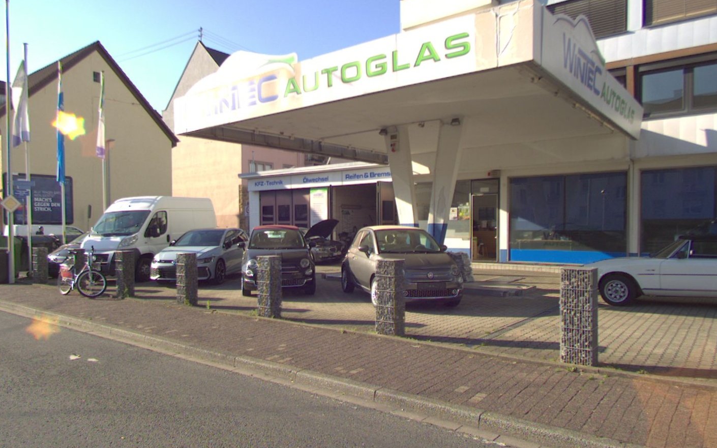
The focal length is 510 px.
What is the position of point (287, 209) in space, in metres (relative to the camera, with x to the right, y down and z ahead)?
(-3.95, -0.79, 27.67)

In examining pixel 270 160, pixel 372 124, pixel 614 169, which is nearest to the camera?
pixel 372 124

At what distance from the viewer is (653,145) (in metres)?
14.6

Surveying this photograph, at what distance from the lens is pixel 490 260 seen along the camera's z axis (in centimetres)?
2118

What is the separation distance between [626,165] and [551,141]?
210 cm

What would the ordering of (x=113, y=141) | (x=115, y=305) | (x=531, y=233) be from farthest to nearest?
(x=113, y=141) → (x=531, y=233) → (x=115, y=305)

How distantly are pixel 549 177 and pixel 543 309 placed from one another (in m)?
8.66

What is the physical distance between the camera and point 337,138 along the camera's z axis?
48.2 feet

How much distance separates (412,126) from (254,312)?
22.5ft

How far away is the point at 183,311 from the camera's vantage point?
8936 mm

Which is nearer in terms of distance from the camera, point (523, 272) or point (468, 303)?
point (468, 303)

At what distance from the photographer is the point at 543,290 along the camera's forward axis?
12277 mm

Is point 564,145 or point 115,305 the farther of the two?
point 564,145

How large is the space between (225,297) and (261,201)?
15.1 meters

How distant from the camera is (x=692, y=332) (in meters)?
7.28

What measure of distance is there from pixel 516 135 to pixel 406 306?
9634 mm

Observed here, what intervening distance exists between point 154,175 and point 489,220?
2325 cm

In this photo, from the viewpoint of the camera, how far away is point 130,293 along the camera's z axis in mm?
10986

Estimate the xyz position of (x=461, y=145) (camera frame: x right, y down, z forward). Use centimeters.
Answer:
(242, -182, 1239)

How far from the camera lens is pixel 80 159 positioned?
30.0m

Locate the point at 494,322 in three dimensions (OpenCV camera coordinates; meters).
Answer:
(2.05, 1.46, 7.98)

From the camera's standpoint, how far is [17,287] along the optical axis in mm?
13092
